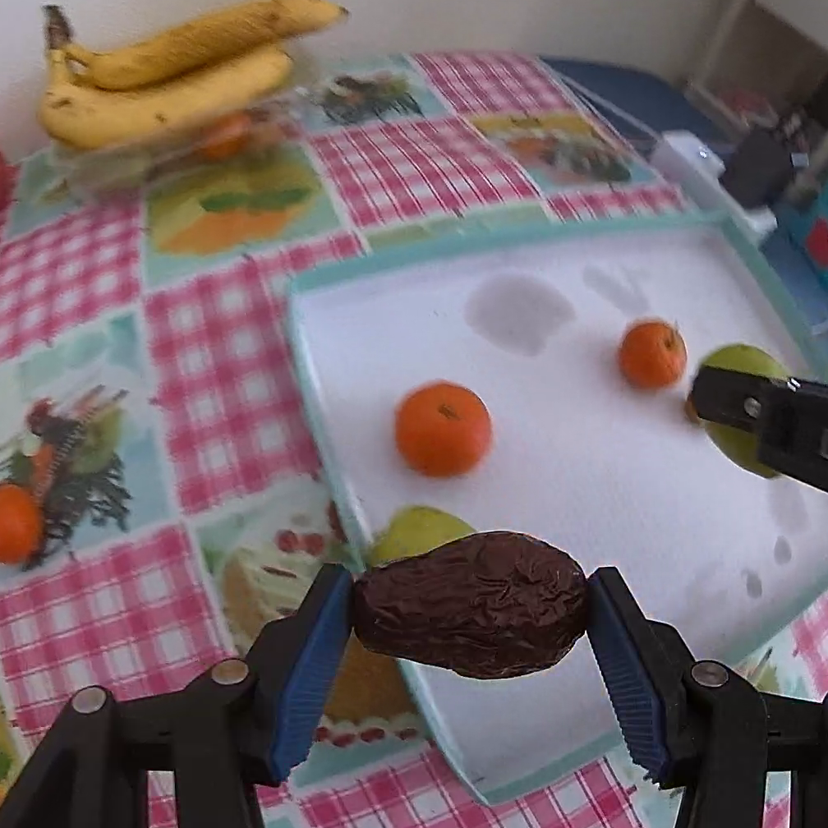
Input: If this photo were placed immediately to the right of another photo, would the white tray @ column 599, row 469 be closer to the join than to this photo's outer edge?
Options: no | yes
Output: no
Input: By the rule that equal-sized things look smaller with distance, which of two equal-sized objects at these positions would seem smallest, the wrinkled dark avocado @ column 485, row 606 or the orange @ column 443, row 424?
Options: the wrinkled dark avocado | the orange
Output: the orange
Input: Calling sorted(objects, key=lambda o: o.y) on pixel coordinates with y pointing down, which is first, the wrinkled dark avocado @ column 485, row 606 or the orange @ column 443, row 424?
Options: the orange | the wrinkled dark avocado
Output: the orange
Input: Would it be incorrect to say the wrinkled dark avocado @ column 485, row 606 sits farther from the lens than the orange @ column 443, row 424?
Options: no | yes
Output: yes
